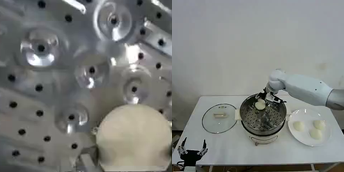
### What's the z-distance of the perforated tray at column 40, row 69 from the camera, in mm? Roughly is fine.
around 217 mm

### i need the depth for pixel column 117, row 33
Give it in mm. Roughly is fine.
around 222 mm

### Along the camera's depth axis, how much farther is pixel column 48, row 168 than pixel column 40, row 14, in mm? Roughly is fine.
around 35 mm

